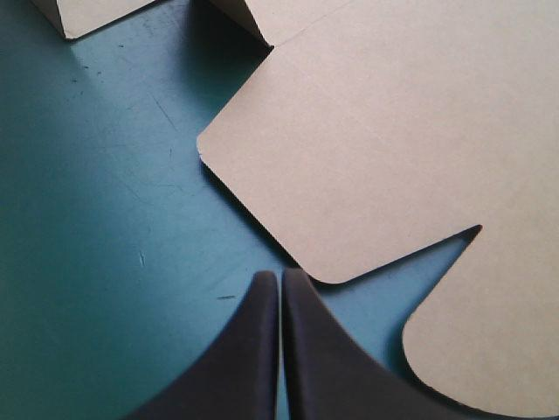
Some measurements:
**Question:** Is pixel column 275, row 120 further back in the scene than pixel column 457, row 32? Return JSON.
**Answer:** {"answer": false}

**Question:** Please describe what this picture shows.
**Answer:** The picture shows a flat, tan piece with cut edges and rounded corners resting on a dark teal surface, with the dark tips of a gripper visible at the bottom edge.

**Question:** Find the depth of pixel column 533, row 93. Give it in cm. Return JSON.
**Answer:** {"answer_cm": 31.6}

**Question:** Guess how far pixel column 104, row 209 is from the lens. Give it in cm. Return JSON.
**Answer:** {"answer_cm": 25.2}

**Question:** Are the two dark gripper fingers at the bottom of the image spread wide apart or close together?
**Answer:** The two fingers are close together.

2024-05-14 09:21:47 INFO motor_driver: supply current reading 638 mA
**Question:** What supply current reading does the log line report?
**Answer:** The log line reports a supply current of 638 mA.

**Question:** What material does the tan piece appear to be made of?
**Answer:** It appears to be made of cardboard.

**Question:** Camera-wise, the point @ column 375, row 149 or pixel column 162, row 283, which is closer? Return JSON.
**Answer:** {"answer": "pixel column 162, row 283"}

